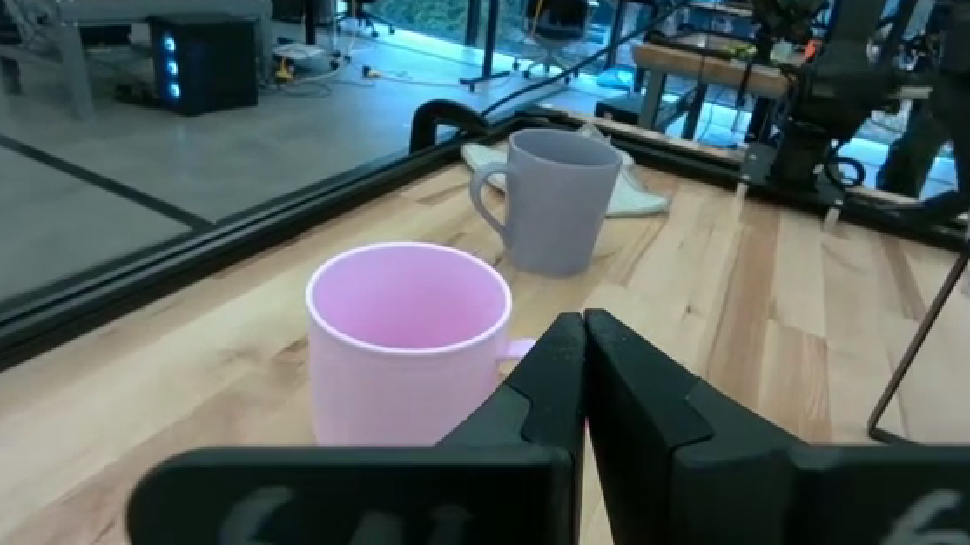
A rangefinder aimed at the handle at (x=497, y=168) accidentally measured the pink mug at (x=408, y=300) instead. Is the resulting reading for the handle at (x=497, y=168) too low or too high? Too low
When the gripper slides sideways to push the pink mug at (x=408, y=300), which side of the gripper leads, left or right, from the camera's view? Left
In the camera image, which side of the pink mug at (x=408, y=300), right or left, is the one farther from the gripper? Left
